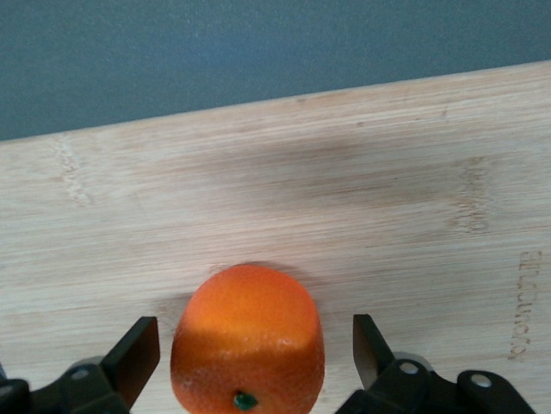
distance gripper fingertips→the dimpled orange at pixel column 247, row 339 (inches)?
1.7 inches away.
